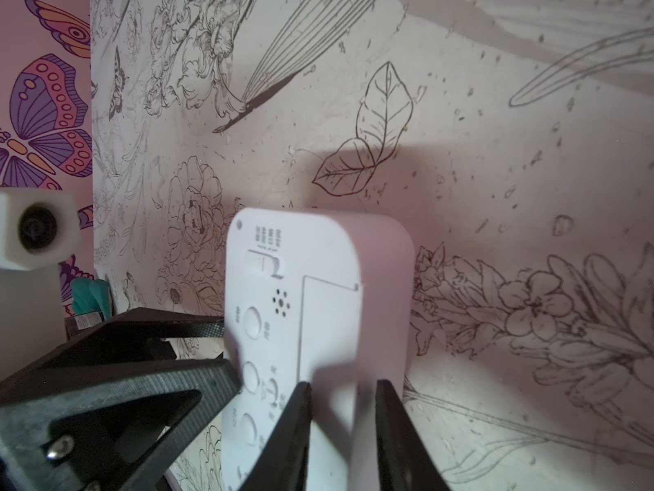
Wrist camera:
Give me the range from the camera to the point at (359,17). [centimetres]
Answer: 13.1 centimeters
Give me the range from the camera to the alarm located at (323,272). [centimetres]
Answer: 9.4 centimeters
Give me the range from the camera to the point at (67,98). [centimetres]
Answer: 50.7 centimeters
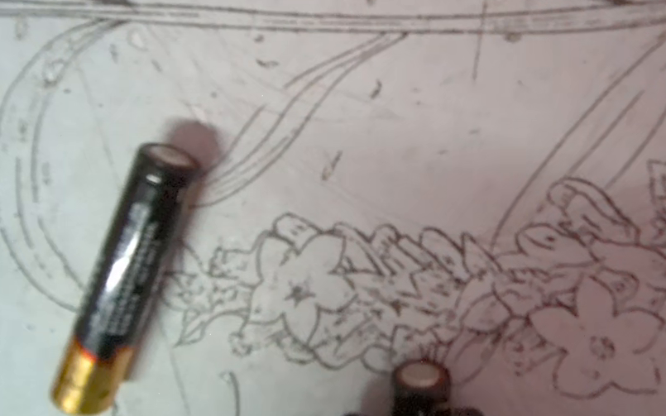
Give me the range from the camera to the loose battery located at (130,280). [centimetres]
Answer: 9.7 centimeters
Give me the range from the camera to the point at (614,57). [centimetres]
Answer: 8.2 centimeters
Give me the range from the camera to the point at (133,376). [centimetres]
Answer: 11.1 centimeters
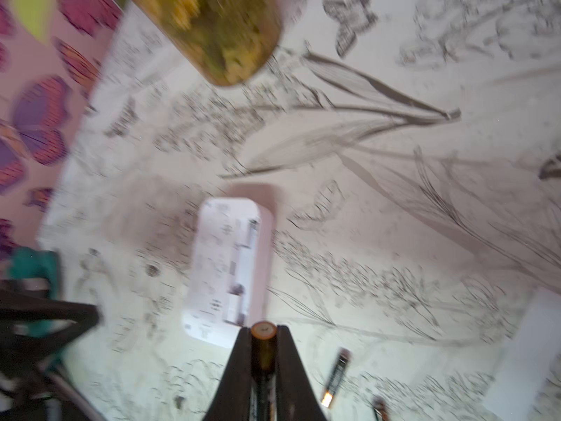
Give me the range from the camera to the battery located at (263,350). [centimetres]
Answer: 8.4 centimeters
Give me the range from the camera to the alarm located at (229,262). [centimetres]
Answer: 23.7 centimeters
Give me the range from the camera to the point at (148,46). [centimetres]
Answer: 44.8 centimeters
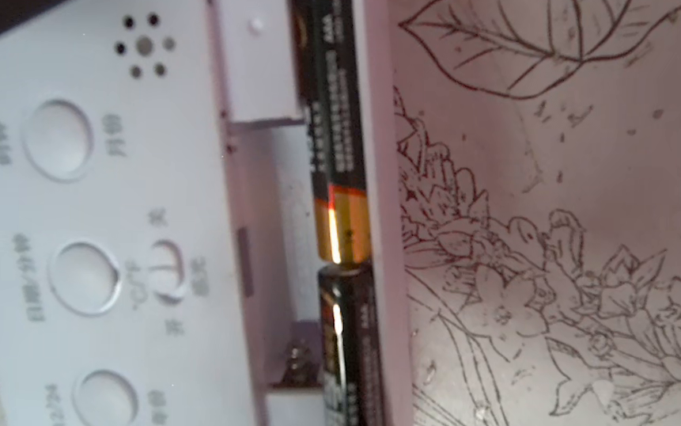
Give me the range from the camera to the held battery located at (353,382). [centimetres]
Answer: 9.5 centimeters
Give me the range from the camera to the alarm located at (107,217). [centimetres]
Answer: 9.2 centimeters
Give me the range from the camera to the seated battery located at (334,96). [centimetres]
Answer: 8.5 centimeters
